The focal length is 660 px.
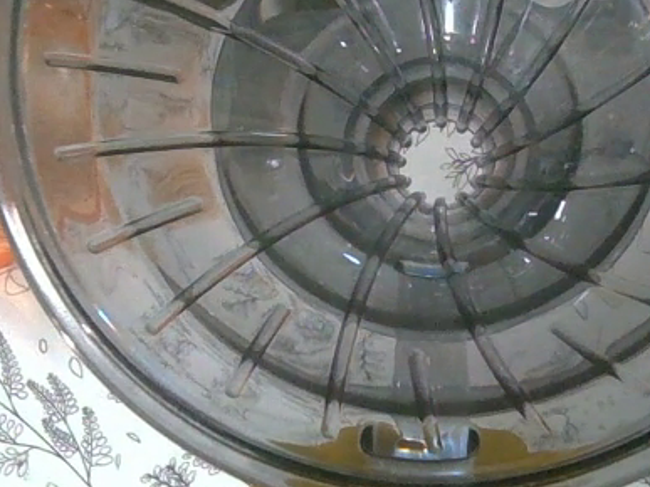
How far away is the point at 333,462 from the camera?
0.07 m

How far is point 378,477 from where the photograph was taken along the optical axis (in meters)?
0.07

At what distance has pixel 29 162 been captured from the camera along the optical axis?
8.2cm

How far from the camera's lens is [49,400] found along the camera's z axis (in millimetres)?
216

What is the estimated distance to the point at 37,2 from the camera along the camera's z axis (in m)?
0.08

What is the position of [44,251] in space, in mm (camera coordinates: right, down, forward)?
(-32, 1, 79)

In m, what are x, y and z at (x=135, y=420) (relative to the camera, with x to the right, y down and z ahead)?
(-0.058, 0.055, 0.212)

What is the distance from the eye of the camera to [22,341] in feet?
0.73

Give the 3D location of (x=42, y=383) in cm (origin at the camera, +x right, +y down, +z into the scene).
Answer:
(-8.8, 4.4, 21.8)

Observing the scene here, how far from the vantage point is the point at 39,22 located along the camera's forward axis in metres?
0.09

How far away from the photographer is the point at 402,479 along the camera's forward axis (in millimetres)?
73

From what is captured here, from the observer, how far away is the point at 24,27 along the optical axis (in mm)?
82
